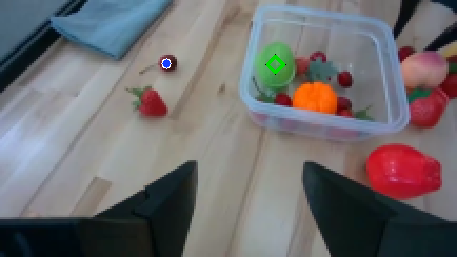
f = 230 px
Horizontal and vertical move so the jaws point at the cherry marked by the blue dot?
left: 3.9 inches / up: 1.4 inches

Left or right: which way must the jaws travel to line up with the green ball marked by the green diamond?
right

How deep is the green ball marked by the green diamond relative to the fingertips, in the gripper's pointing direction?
7.7 inches

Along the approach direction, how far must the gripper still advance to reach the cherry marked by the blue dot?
9.4 inches

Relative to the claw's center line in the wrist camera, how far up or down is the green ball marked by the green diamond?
up: 1.4 inches

